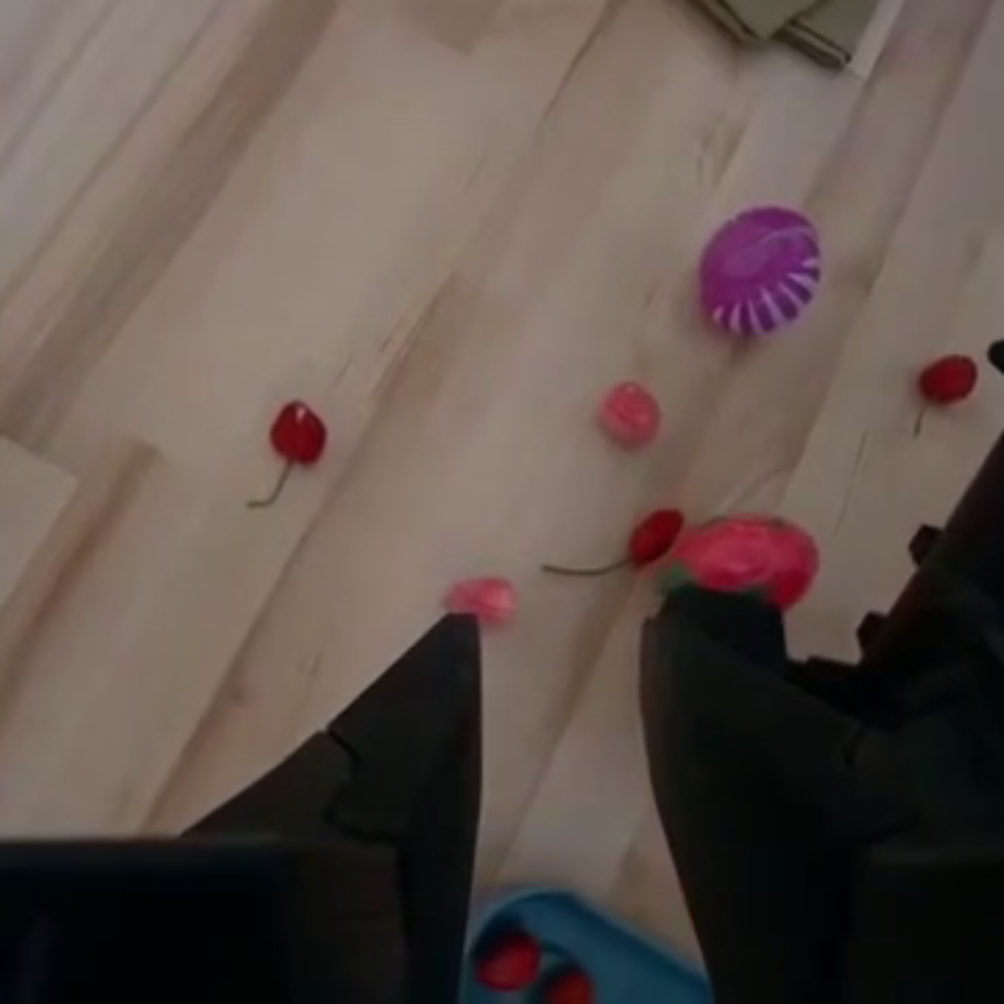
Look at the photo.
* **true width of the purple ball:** 5 cm
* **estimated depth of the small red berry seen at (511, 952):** 35 cm
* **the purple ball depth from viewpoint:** 40 cm
